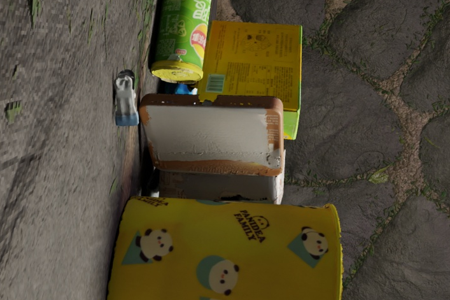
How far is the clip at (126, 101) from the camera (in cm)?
57.1
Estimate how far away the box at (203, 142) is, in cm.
80.8
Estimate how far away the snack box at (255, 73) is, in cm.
94.8
